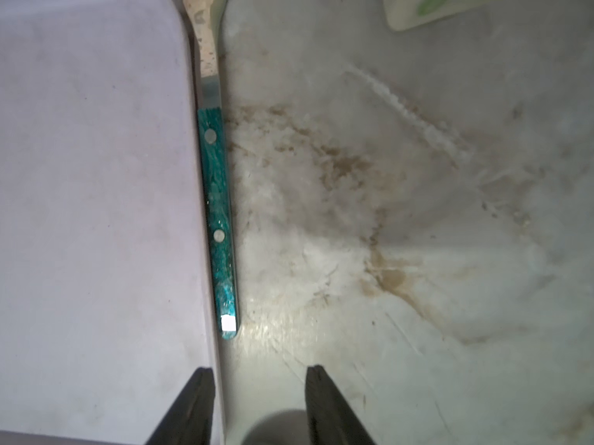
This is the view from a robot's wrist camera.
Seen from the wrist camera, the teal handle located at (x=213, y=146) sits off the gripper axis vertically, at 7 cm up.
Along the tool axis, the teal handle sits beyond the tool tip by 7 cm.
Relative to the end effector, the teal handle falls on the left.
